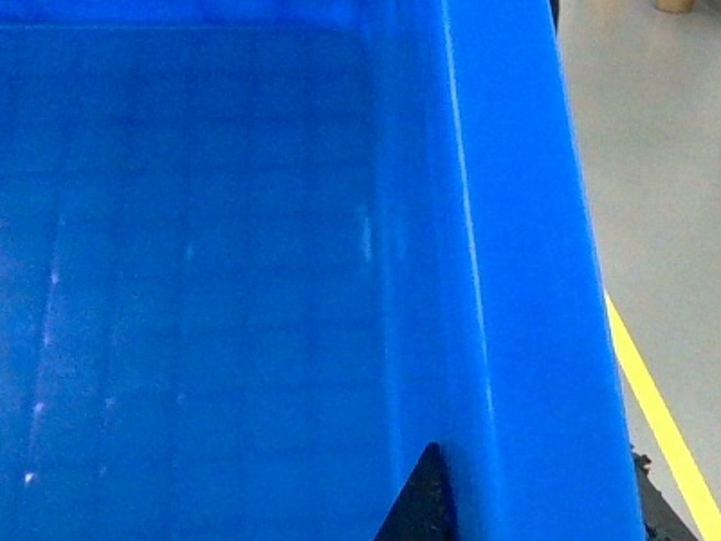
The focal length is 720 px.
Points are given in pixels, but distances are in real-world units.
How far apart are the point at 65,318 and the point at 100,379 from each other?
0.080ft

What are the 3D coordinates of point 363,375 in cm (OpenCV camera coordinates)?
(0.1, 3.4, 23.6)

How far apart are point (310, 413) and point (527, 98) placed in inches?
6.13

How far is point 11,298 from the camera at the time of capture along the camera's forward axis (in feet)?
0.798

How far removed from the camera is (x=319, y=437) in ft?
0.728

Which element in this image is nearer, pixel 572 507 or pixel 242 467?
pixel 572 507

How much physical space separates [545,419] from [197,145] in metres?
0.215

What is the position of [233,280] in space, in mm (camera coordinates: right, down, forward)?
(-41, 3, 243)

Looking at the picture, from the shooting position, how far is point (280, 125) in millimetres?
265

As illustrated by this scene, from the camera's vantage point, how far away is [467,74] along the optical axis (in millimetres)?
86

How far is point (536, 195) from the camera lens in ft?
0.258

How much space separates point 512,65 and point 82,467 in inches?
7.17

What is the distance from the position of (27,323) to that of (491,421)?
0.204 meters

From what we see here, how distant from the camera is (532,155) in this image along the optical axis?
81 millimetres

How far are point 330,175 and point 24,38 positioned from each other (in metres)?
0.123

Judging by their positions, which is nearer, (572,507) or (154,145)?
(572,507)

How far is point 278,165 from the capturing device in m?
0.260

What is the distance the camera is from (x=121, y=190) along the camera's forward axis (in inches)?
10.12

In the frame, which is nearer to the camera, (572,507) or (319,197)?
(572,507)

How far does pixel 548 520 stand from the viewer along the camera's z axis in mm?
65

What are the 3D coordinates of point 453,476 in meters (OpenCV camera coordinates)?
(0.010, 0.023, 0.080)
